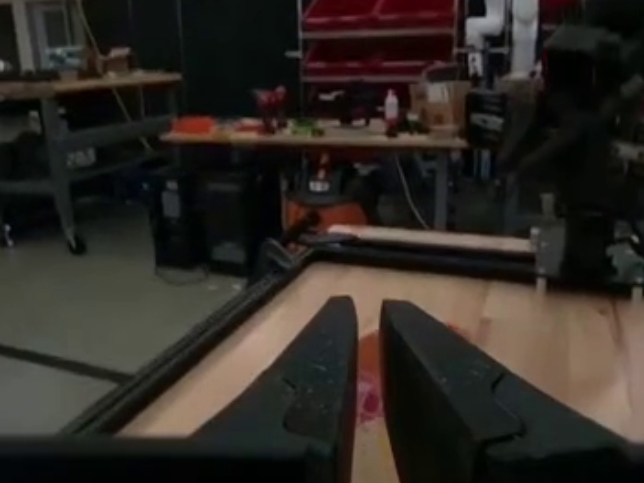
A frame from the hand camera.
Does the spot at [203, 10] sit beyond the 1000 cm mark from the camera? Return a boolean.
false
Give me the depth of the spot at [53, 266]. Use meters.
3.082 m
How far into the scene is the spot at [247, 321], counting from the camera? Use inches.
25.6 in
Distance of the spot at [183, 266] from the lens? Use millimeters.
3013 mm
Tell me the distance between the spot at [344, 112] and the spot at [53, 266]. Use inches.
68.5 in
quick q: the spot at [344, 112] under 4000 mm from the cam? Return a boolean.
true
